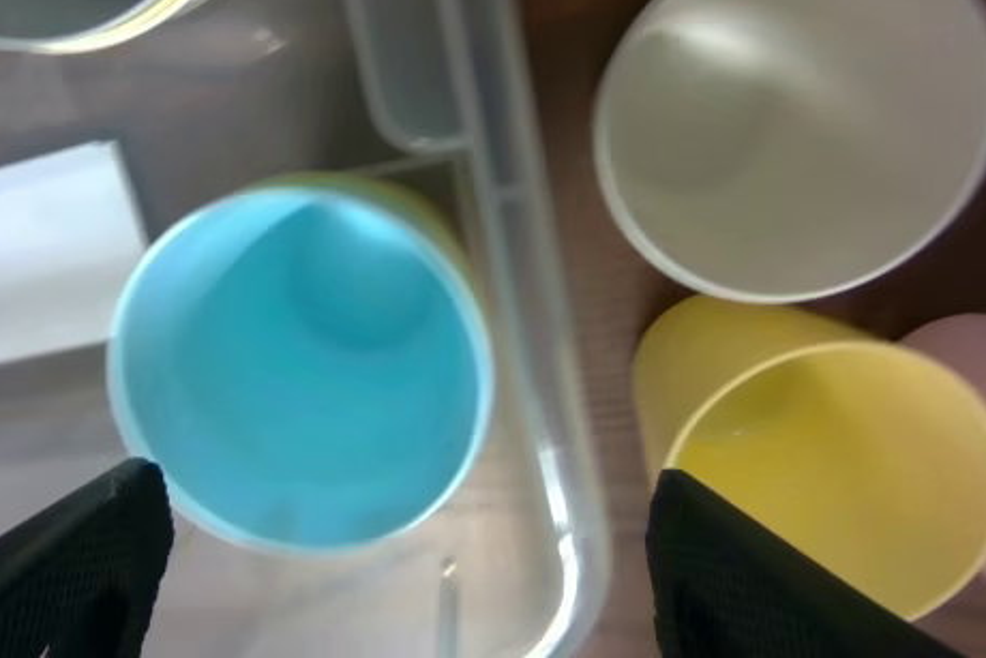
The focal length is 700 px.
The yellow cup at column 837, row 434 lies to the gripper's right.
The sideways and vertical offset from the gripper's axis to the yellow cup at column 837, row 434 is 5.3 inches right and 2.5 inches down.
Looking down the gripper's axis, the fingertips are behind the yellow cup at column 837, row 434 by 4.0 inches.
